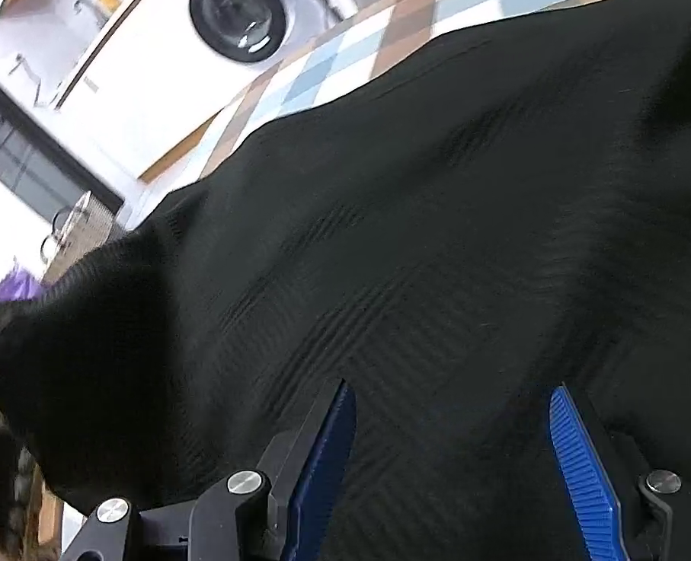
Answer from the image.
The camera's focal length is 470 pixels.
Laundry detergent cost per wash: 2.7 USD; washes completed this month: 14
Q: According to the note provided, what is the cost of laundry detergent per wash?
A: The laundry detergent costs 2.7 USD per wash.
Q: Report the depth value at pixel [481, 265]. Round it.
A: 0.17 m
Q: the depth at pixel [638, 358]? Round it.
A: 0.12 m
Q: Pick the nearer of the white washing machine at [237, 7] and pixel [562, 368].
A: Pixel [562, 368]
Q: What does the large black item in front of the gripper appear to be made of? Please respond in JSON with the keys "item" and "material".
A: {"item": "large black item", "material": "textured fabric"}
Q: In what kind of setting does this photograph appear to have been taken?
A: The photograph appears to have been taken indoors, in a domestic room.
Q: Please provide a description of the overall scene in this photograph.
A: A large expanse of black fabric fills most of the view, with two gripper fingers bearing blue ridged pads visible at the lower edge. Behind the fabric, a checked covering in blue, brown and white can be seen, along with a white front-loading appliance with a round dark door. A woven basket and a purple item appear at the left side.
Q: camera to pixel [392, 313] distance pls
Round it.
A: 0.18 m
